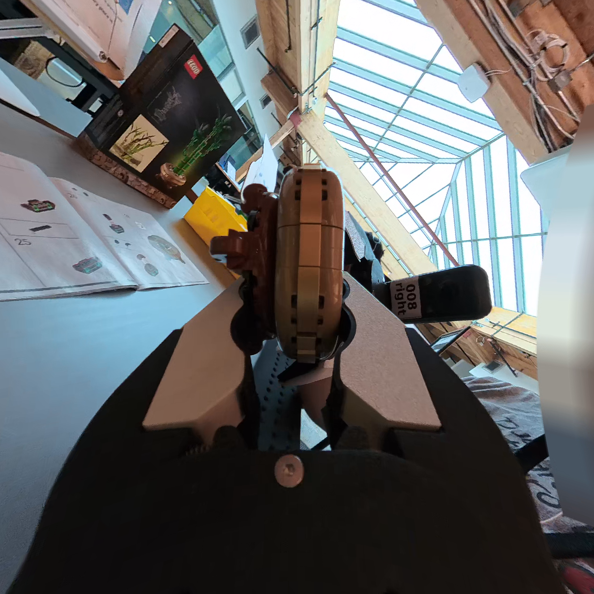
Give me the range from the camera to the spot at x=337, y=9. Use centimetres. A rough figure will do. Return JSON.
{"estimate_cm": 418}

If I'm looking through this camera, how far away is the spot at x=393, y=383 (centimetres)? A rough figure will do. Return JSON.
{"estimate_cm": 7}

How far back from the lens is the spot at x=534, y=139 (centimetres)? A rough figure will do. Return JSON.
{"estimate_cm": 202}

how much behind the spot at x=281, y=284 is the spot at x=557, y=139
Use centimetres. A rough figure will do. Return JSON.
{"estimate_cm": 188}

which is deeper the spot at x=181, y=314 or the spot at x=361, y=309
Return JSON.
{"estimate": "spot at x=181, y=314"}

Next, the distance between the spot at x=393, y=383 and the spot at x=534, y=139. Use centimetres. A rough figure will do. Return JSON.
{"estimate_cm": 301}

